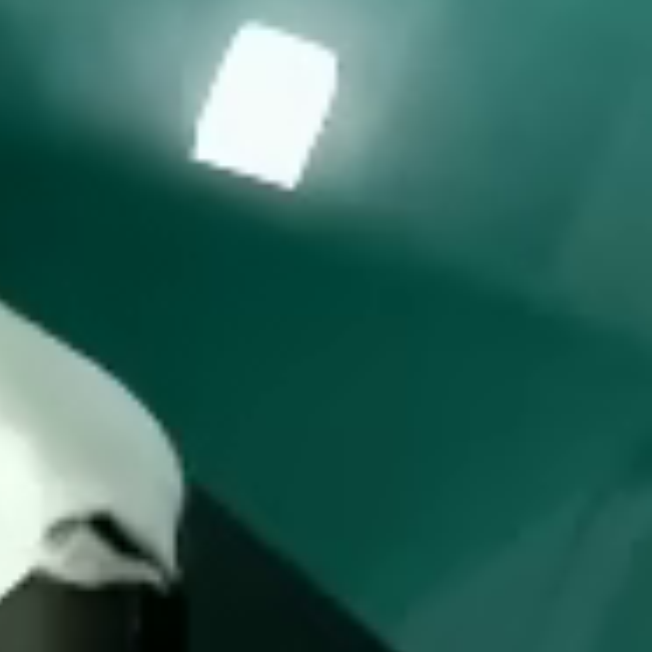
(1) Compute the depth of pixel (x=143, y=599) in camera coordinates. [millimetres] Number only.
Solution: 138
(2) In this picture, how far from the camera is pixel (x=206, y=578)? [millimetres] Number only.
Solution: 143
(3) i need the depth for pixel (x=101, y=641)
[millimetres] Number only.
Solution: 127
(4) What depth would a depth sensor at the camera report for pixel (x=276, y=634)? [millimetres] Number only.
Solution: 130
